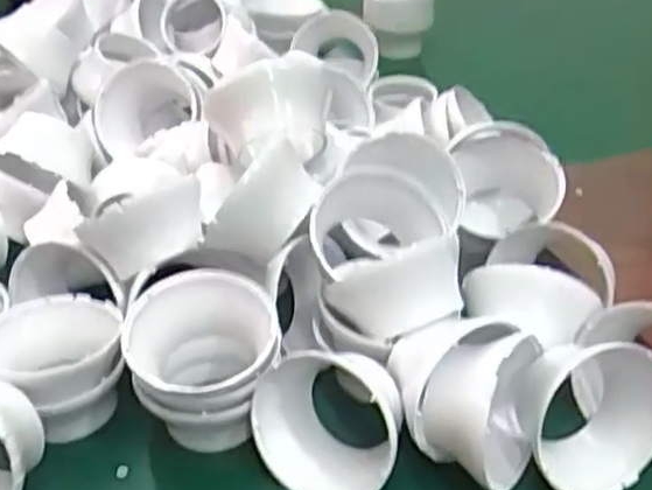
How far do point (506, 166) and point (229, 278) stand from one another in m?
0.15

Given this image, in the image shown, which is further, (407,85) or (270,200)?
(407,85)

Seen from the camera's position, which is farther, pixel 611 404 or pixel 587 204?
pixel 587 204

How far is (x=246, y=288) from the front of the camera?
0.31 m

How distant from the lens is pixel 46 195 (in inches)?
15.26

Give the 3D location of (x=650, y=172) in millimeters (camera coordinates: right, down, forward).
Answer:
(170, -38, 441)

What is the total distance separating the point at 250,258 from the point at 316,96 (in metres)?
0.07

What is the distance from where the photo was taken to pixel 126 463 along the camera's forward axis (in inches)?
11.88

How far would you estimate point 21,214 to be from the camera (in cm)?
39.0

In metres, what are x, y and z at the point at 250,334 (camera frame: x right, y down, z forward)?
(-0.029, 0.035, 0.320)

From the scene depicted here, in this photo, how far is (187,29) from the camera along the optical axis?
19.43 inches

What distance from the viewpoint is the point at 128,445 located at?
306 millimetres

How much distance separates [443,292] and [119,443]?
0.443 ft

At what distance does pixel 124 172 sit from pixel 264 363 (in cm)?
15.4

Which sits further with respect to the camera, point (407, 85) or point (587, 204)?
point (407, 85)

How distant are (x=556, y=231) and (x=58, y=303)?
20.1 cm

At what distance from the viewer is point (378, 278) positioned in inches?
11.57

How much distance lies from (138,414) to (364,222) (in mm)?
119

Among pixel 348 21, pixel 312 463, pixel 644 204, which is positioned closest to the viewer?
pixel 312 463

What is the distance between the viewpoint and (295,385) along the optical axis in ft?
1.00

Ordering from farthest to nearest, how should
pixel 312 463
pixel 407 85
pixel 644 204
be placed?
1. pixel 407 85
2. pixel 644 204
3. pixel 312 463

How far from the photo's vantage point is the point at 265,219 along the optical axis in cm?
30.5

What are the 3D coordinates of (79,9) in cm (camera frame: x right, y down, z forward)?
(-14.9, -14.2, 51.2)
